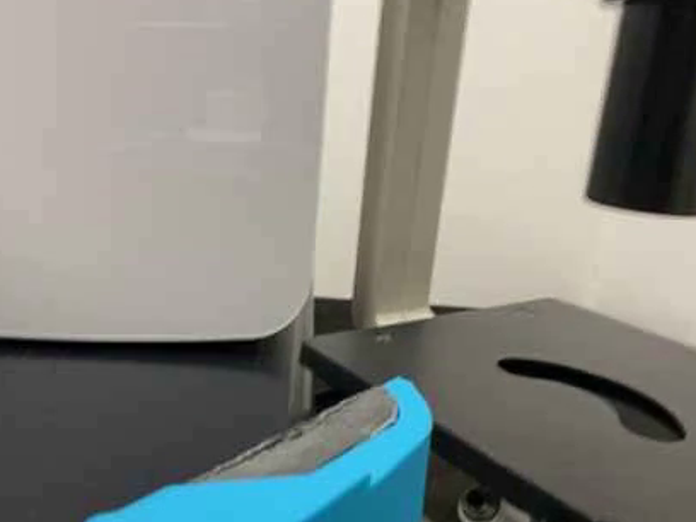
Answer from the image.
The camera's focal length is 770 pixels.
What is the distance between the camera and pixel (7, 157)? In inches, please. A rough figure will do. 15 in.
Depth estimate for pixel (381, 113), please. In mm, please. 407 mm.
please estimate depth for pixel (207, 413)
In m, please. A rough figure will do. 0.36 m.
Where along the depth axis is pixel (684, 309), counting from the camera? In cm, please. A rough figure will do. 73 cm.
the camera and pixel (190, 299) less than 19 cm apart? No.
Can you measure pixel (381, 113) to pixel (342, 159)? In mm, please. 327 mm.
